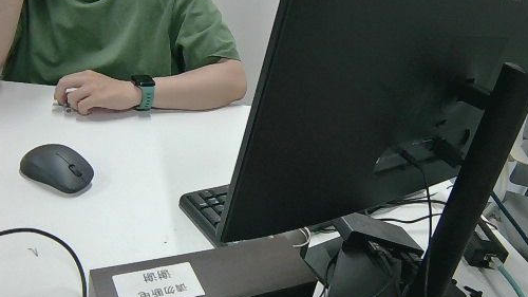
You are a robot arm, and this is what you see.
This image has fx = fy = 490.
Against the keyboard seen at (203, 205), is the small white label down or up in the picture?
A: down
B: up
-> A: down
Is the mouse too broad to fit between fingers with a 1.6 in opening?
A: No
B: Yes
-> B: Yes
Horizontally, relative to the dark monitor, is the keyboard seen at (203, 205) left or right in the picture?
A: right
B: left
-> B: left
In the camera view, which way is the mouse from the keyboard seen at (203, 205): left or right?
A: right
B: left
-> B: left
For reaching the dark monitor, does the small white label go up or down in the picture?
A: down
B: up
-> B: up
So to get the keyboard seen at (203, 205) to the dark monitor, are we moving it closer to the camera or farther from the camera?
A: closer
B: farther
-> A: closer
